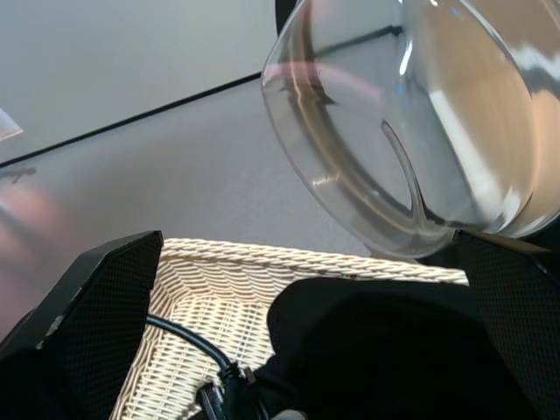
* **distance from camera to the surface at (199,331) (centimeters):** 31
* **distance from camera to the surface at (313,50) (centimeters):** 31
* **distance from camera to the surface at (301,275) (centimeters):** 26
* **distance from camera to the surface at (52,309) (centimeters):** 7
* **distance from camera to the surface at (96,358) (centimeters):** 7
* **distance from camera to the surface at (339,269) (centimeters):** 25
